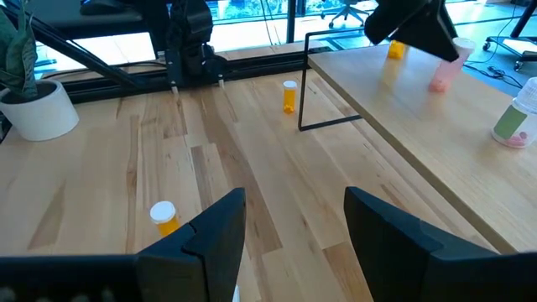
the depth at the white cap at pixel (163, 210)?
0.304 m.
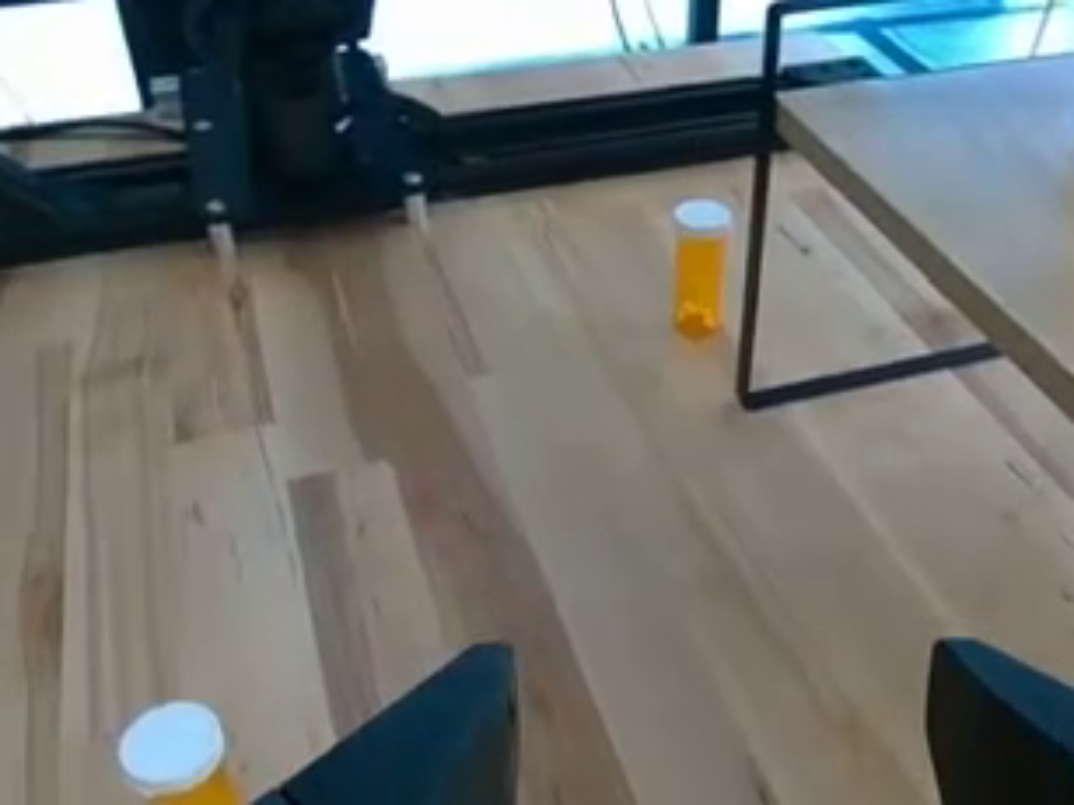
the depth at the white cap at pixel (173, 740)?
0.304 m.
